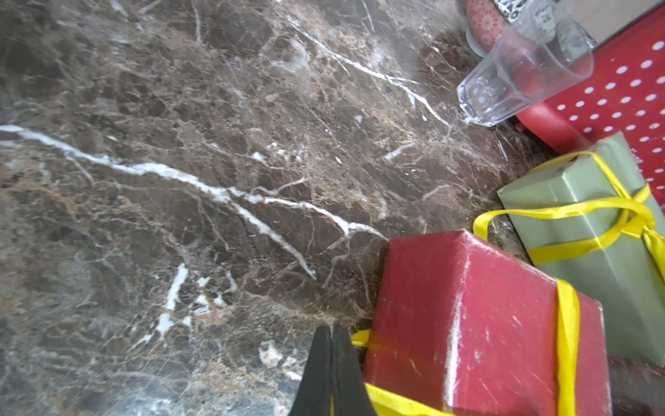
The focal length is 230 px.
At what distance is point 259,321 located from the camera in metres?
0.159

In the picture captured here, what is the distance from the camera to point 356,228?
0.199 metres

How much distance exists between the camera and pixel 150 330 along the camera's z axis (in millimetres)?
139

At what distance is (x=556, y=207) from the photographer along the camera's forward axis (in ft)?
0.708

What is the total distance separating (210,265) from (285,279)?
0.171ft

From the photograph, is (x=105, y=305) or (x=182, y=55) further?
(x=182, y=55)

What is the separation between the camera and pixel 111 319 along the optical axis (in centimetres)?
13.5

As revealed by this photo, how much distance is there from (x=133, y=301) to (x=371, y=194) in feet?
0.604

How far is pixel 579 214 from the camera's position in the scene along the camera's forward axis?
0.669ft

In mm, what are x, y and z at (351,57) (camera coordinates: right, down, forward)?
(23, -148, 245)

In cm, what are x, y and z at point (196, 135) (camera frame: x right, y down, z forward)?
(-10.0, -5.1, 17.5)

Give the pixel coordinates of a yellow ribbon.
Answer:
(392, 399)

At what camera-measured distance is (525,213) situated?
226 mm

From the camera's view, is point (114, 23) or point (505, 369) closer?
point (505, 369)

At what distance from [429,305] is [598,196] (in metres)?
0.215

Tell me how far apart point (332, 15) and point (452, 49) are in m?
0.169

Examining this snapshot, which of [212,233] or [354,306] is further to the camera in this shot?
[354,306]

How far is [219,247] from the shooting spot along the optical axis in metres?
0.162
